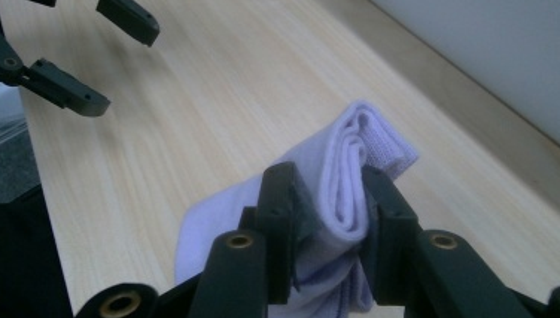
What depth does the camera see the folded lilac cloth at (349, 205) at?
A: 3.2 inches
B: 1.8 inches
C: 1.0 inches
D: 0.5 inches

A: 3.2 inches

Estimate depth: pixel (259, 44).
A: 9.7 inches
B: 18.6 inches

A: 9.7 inches

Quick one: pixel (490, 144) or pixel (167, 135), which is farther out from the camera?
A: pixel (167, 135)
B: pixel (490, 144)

A: pixel (167, 135)

